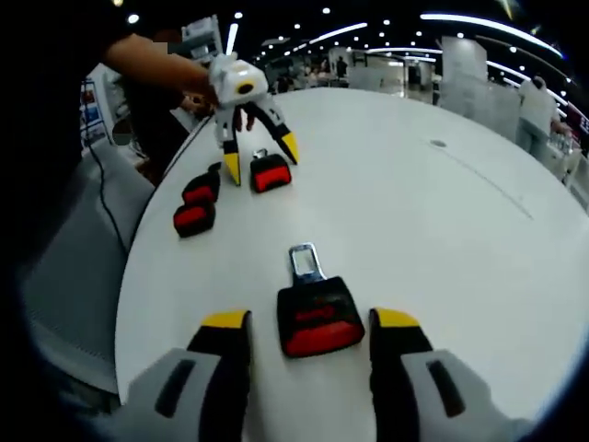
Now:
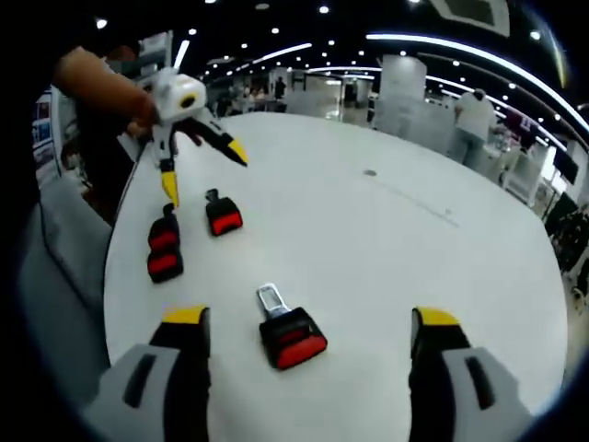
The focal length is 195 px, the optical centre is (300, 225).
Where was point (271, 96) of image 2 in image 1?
[334, 75]
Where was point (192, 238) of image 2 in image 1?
[232, 194]
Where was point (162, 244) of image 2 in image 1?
[195, 197]
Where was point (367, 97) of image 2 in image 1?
[431, 80]
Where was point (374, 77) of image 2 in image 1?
[435, 60]
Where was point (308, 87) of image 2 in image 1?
[370, 67]
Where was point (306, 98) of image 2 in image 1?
[369, 78]
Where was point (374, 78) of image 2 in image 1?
[435, 61]
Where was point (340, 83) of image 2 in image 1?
[403, 64]
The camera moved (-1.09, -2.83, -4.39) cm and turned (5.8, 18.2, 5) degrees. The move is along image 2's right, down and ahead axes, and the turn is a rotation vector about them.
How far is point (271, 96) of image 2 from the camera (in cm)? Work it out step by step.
In image 1: (334, 75)
Lens distortion: too large to triangulate
Estimated depth ~ 478.7 cm
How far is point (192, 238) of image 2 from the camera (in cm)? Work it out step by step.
In image 1: (232, 194)
Lens distortion: too large to triangulate
Estimated depth ~ 27.4 cm
